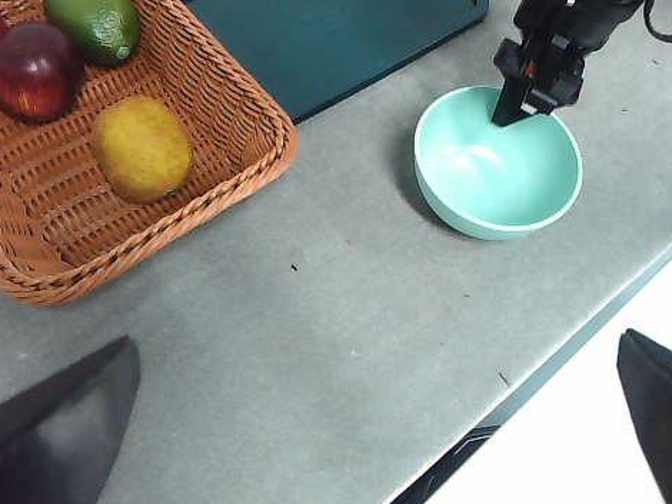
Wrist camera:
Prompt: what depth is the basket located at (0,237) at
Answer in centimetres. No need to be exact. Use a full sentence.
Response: From the viewpoint of this photo, the basket located at (0,237) is 37 centimetres away.

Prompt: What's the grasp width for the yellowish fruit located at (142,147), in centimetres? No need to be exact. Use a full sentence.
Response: A grasp on the yellowish fruit located at (142,147) requires a jaw opening of about 6 centimetres.

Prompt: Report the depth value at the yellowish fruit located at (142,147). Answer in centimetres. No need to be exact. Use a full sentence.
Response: The camera is separated from the yellowish fruit located at (142,147) by 41 centimetres.

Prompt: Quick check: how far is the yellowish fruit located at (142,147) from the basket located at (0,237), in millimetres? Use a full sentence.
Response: The distance separating the yellowish fruit located at (142,147) and the basket located at (0,237) is roughly 94 millimetres.

